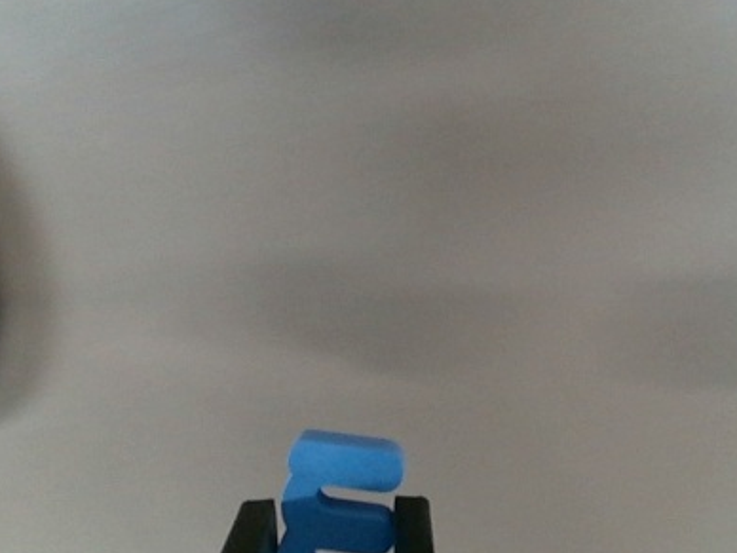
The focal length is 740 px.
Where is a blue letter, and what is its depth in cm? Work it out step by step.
Location: (333, 527)
Opposite edges: (282, 516), (394, 531)
Apparent size = √((394 - 282)² + (531 - 516)²) = 113 px
True size ≈ 2.2 cm
Depth = focal length · true size / apparent size = 740 · 2.2 / 113 = 14.4 cm
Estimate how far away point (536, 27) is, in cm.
19.9
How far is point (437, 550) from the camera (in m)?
0.281
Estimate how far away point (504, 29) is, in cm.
20.2
